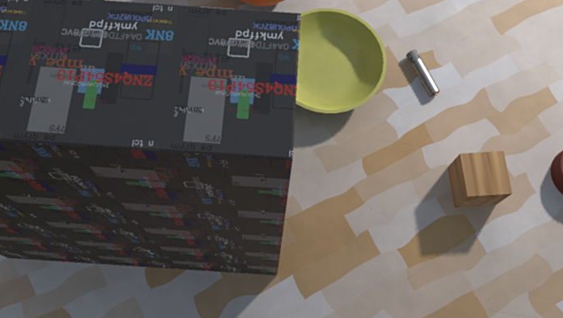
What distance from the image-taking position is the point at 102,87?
8.48 inches

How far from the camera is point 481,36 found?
1.809 feet

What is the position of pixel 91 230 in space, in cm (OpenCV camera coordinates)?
(-11.0, 4.2, 35.0)

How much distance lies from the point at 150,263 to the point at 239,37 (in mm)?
278

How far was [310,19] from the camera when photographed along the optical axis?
1.745 feet

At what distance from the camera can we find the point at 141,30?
8.80 inches

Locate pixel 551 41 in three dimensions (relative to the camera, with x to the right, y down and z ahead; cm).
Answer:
(24.7, -10.8, 55.2)

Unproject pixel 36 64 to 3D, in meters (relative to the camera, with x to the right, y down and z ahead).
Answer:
(-0.089, -0.034, 0.218)

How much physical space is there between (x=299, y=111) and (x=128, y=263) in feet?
0.621

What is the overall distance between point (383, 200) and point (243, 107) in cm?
30.5

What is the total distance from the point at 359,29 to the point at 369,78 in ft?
0.149

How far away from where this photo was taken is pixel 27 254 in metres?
0.452

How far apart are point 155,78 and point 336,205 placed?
301 mm

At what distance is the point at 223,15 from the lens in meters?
0.227

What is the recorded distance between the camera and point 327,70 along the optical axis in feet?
1.744

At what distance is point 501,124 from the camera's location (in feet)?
1.718

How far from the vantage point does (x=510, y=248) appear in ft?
1.602
